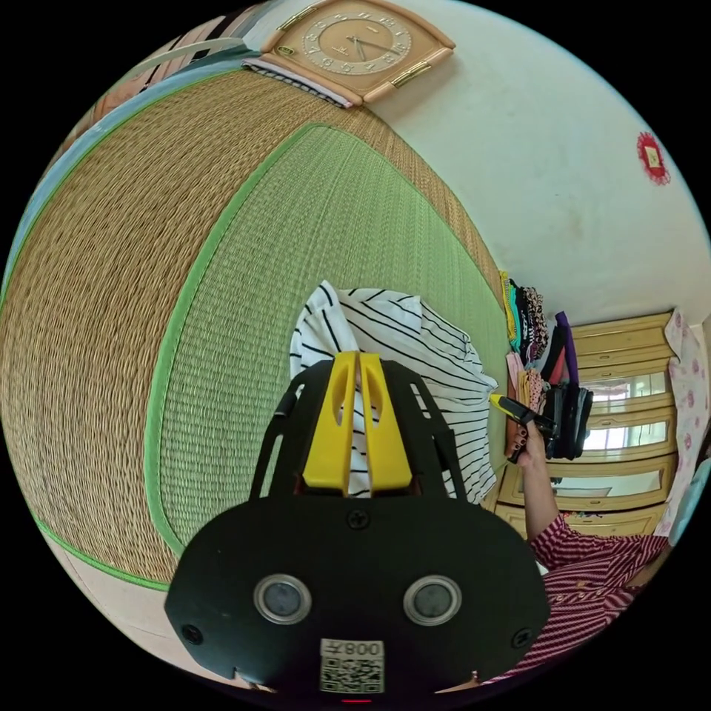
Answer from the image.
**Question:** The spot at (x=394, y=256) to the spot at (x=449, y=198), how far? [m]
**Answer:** Estimated: 0.495 m.

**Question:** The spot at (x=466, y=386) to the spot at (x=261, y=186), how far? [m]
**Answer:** Estimated: 0.471 m.

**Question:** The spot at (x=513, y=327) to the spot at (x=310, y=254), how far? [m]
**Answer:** Estimated: 0.990 m.

